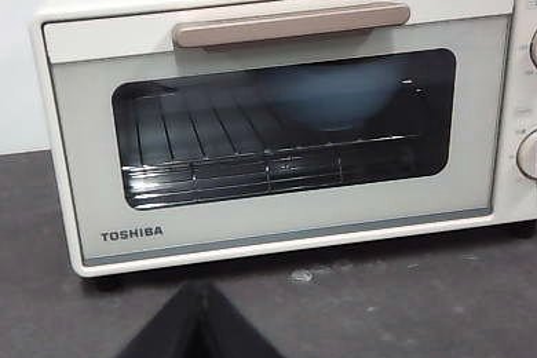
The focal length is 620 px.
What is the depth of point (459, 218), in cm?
45.0
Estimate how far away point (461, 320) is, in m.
0.399
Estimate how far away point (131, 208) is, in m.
0.421
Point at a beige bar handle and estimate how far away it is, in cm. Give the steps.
Position in the image: (375, 15)
Edges: (172, 37), (409, 12)
Apparent span = sqrt((409 - 172)^2 + (37 - 12)^2) = 238 px
Real span: about 13.7 cm
Depth = focal length * real span / apparent span = 620 * 13.7 / 238 = 35.7 cm
